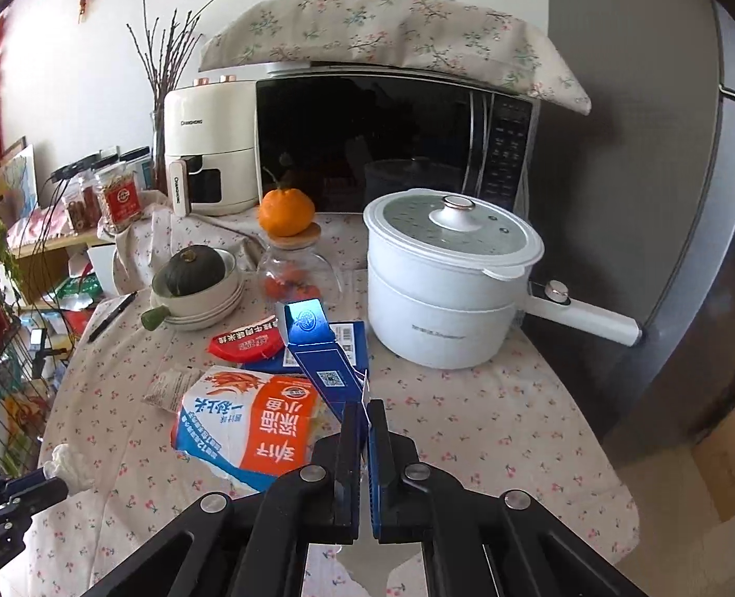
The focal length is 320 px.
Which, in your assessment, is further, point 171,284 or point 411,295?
point 171,284

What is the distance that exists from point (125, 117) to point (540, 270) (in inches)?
46.34

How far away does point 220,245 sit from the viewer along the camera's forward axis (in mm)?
569

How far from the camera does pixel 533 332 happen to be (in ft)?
2.36

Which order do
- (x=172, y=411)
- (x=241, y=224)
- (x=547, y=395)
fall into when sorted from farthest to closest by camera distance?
(x=241, y=224), (x=547, y=395), (x=172, y=411)

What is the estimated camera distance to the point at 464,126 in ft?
1.44

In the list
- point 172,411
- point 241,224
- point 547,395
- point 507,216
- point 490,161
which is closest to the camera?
point 172,411

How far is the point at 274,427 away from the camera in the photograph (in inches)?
9.69

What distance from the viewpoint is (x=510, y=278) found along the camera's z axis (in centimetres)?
29.6

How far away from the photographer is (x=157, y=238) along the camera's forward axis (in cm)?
55.3

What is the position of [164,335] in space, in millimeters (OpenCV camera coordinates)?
(-332, 54, 448)

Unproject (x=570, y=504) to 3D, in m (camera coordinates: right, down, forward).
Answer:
(0.232, 0.224, 0.251)

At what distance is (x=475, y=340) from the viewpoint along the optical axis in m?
0.38

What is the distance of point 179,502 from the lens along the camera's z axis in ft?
0.81

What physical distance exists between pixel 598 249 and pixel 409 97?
0.43 metres

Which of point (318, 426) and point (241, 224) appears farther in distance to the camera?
point (241, 224)

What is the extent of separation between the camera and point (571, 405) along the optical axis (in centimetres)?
36.8

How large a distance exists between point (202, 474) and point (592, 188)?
77.4 cm

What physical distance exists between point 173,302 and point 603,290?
72.0cm

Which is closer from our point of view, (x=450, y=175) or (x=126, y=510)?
(x=126, y=510)

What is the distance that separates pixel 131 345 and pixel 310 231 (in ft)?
1.15

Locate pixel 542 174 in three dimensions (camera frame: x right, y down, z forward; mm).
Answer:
(434, -319, 675)

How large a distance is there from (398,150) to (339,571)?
0.55m
